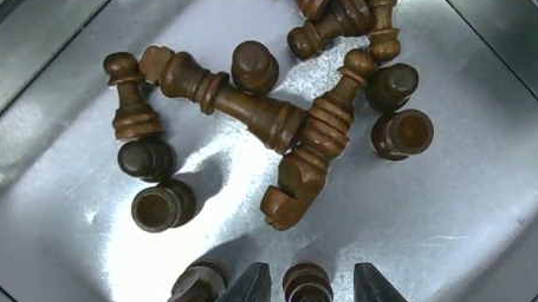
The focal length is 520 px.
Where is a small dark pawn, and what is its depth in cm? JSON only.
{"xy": [393, 85], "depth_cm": 15.5}
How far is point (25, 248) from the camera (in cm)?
17.8
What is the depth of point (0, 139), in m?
0.174
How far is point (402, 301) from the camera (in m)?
0.111
